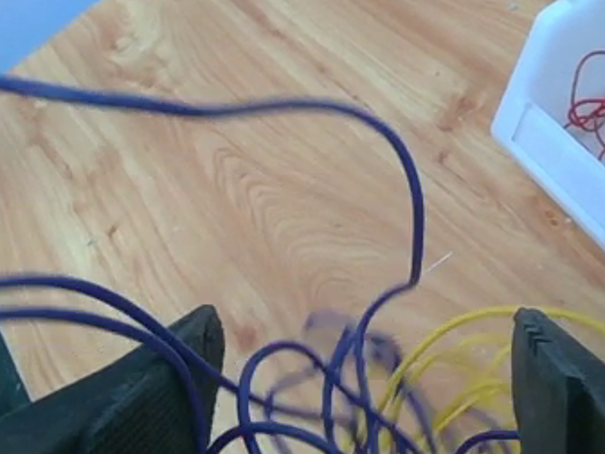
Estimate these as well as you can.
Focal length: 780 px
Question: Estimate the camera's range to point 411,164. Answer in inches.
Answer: 16.6 in

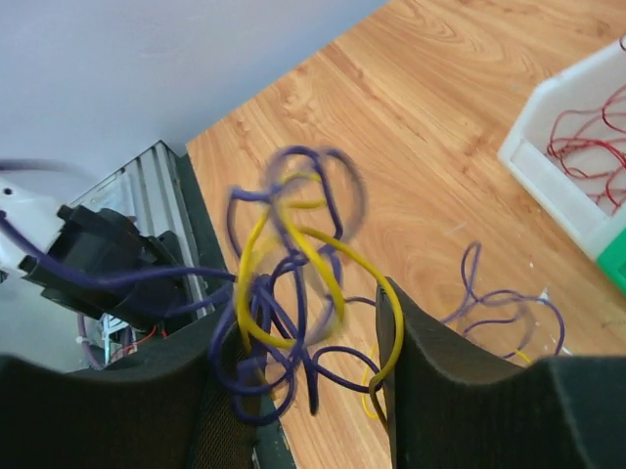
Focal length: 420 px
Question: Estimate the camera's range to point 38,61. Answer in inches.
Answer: 21.9 in

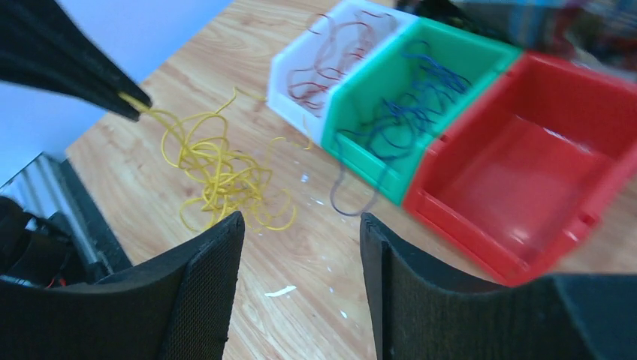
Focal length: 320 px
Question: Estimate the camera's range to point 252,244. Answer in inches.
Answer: 14.8 in

